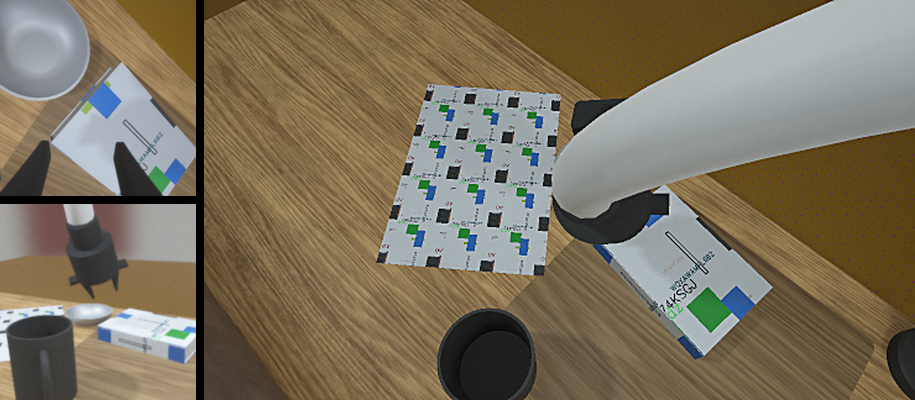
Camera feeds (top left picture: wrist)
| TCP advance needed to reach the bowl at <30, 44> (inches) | 4.3 |
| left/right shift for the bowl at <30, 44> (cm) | 6.0 left |
